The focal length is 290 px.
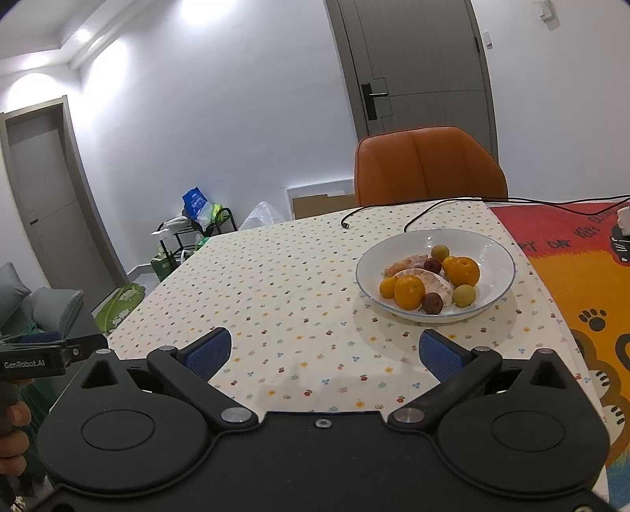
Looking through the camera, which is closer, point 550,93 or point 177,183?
point 550,93

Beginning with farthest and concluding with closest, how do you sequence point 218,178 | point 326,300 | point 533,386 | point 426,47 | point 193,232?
point 193,232
point 218,178
point 426,47
point 326,300
point 533,386

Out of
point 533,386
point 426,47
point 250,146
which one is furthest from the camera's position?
point 250,146

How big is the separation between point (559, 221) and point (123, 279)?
10.136 feet

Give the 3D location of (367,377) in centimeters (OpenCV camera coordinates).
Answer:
(4.3, 11.3, 26.7)

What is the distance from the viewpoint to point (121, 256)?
93.91 inches

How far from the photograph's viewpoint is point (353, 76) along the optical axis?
1.48 metres

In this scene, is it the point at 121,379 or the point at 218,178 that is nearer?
the point at 121,379

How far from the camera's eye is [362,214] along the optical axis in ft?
2.12

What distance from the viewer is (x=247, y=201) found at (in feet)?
6.54

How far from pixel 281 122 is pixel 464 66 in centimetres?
118.9

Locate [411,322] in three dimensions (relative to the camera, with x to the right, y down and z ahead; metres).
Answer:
(0.100, 0.070, 0.322)

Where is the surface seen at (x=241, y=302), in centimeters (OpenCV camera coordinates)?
(-12.8, 6.4, 44.1)

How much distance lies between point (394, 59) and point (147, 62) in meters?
1.80

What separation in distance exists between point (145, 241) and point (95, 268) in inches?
23.36

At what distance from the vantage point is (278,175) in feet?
6.12

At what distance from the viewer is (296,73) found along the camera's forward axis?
152.3 cm

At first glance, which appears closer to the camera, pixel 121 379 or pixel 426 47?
pixel 121 379

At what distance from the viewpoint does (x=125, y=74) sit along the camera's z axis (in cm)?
161.5

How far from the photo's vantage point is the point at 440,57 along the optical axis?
1313mm

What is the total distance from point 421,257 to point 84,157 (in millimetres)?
2944

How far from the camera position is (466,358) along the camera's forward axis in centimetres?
8.8

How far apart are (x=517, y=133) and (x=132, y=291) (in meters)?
3.10
